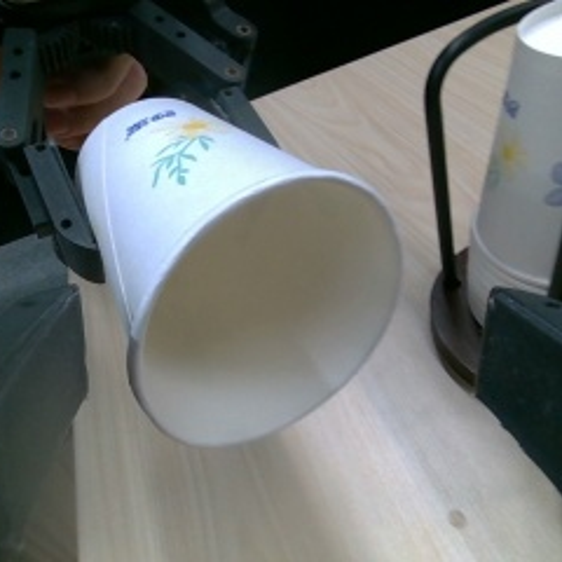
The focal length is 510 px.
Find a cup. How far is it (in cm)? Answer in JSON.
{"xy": [265, 359], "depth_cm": 12.5}
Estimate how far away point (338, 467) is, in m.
0.214
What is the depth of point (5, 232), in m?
1.693
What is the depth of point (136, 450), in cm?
24.6
